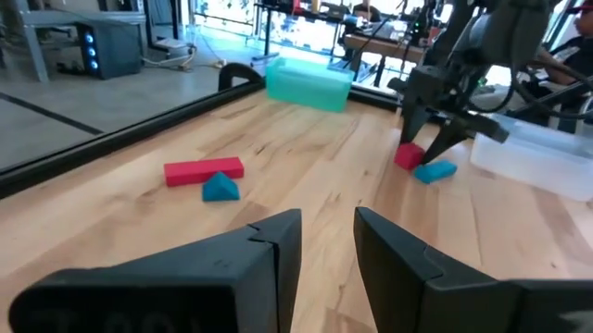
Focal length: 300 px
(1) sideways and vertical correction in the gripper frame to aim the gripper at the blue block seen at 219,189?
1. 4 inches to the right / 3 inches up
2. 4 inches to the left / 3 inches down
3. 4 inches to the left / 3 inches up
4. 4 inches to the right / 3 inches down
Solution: 2
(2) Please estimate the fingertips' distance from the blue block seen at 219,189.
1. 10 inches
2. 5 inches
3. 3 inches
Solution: 1
